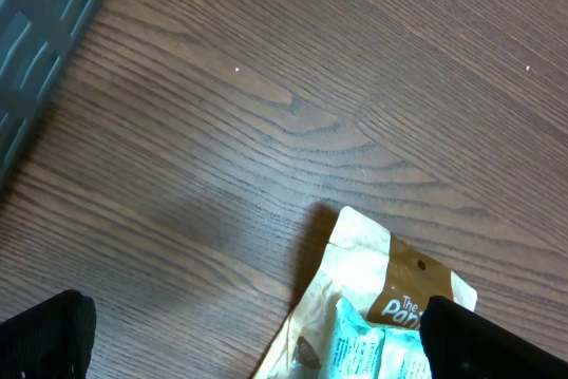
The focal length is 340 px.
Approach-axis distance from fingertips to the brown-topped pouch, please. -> ~109mm
